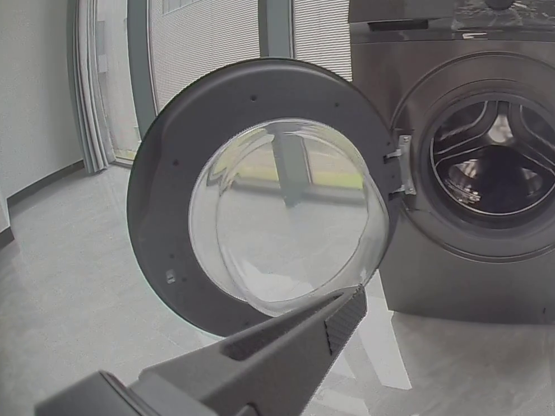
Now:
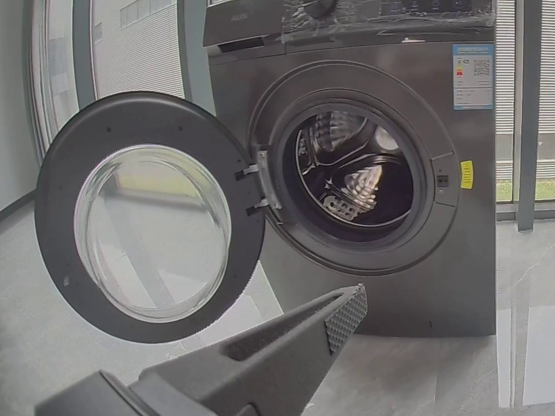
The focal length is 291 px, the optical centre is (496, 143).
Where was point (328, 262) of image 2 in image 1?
[456, 249]
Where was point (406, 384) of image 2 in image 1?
[521, 369]
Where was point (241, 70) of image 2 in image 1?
[394, 52]
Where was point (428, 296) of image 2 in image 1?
[550, 283]
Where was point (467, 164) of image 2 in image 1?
out of view
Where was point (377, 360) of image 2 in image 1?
[487, 347]
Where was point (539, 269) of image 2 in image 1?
out of view
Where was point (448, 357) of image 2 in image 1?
out of view
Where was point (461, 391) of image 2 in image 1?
out of view
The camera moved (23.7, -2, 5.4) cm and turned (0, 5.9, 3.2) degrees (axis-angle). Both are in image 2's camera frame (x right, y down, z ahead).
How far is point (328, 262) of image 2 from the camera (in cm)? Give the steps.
Match in image 1: (456, 249)
Lens distortion: too large to triangulate
Estimated depth ≈ 57.9 cm
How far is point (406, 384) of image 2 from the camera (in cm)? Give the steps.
Match in image 1: (521, 369)
Lens distortion: too large to triangulate
Estimated depth ≈ 54.0 cm
